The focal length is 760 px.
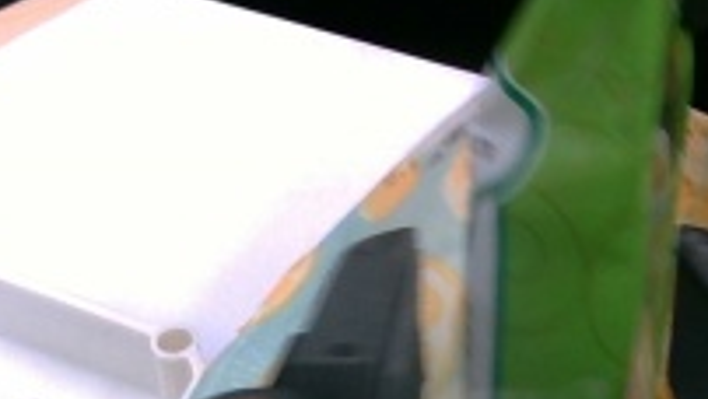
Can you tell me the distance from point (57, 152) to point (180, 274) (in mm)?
120

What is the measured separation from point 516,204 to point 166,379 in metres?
0.23

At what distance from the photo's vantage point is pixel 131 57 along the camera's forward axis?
1.709 feet

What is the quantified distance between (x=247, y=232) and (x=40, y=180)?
11.2 centimetres

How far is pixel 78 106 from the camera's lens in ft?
1.55

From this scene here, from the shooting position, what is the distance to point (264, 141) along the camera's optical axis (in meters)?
0.45

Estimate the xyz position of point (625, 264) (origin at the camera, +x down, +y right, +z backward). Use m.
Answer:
(0.007, 0.029, -0.078)

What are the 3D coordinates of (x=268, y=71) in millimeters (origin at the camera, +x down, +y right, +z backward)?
(-83, -54, -519)

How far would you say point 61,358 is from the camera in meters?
0.32

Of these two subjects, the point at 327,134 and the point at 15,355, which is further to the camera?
the point at 327,134

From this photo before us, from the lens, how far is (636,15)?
0.256 feet

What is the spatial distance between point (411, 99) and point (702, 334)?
1.395ft

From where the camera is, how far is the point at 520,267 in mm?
81

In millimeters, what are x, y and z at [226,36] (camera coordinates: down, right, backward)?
(-112, -85, -552)

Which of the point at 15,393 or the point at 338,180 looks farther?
the point at 338,180

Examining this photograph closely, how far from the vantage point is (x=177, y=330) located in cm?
28.7

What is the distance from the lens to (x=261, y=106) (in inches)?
19.02

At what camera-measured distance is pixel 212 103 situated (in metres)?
0.48

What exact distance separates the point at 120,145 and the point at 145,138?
14 mm

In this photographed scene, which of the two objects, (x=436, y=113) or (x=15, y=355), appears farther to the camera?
(x=436, y=113)
